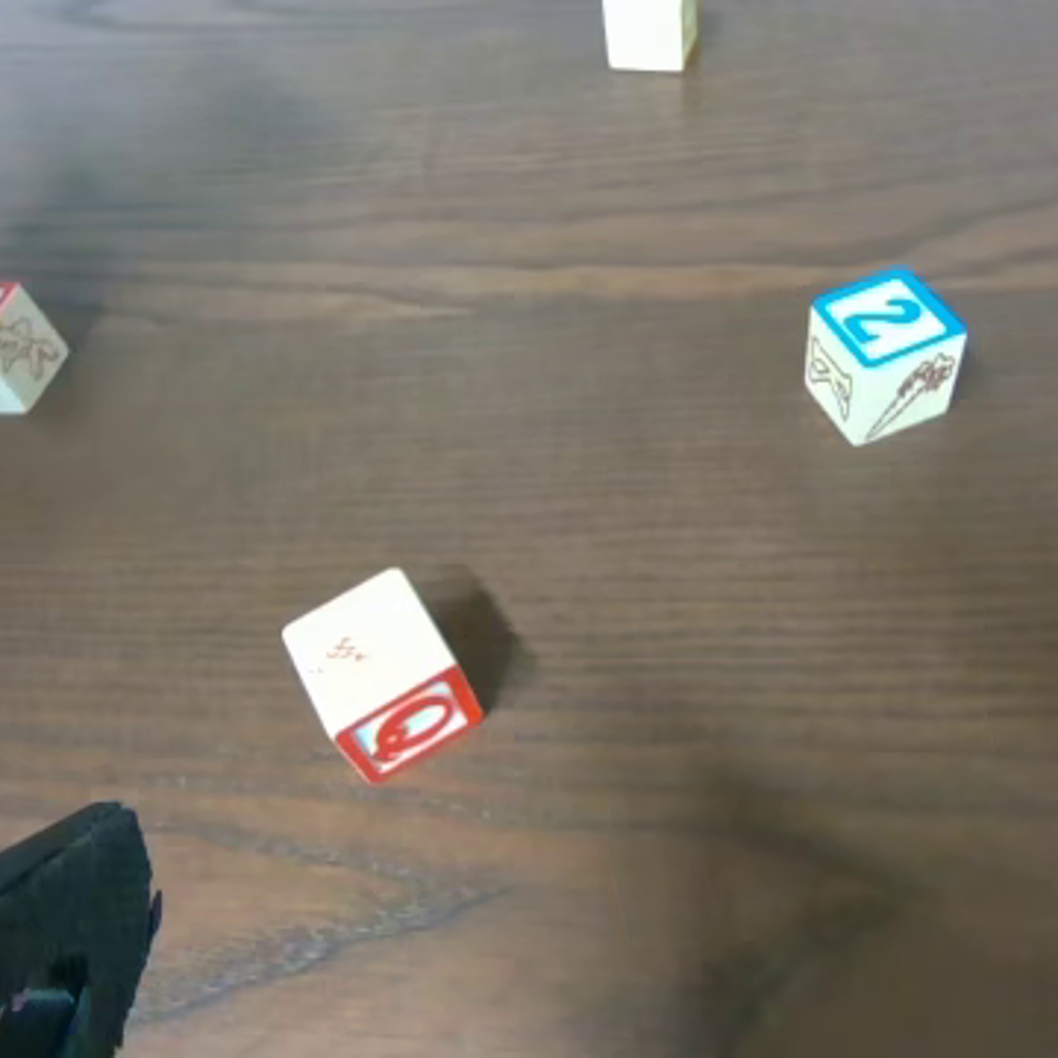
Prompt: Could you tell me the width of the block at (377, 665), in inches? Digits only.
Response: 1.2

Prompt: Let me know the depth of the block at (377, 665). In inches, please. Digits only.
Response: 8.1

